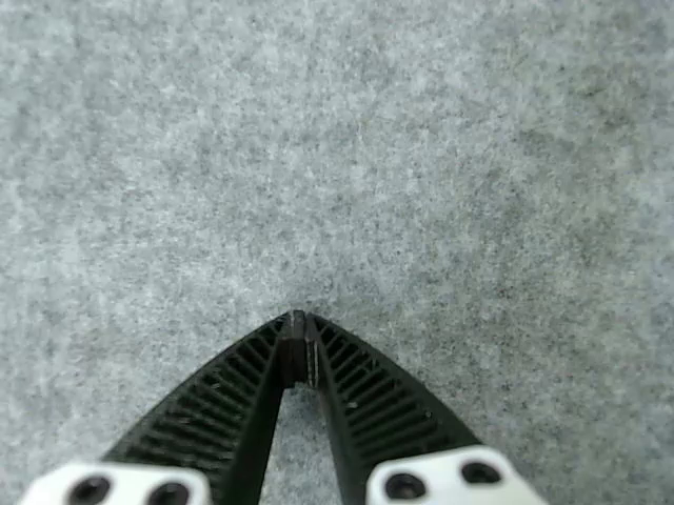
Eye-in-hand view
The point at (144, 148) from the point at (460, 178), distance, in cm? ~8.6 cm
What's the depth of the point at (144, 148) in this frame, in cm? Roughly 13.3 cm.
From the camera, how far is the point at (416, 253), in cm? Approximately 12.2 cm.
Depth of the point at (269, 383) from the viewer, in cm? About 10.3 cm from the camera.
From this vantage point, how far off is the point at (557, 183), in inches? The point at (557, 183) sits about 4.7 in away.
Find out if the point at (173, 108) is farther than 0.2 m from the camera No
